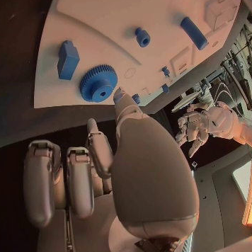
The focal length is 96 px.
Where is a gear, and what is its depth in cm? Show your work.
Pixel: (98, 83)
Edge pixels: (87, 101), (108, 66)
Size in the image = sqrt((108 - 87)**2 + (101 - 66)**2) = 41 px
Physical size ~ 5.7 cm
Distance from the camera = focal length * physical size / size in the image = 96 * 5.7 / 41 = 13.3 cm
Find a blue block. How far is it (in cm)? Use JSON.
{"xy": [67, 59], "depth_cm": 6.4}
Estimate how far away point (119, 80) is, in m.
0.17
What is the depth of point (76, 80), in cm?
12.1
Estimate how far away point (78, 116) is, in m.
0.23
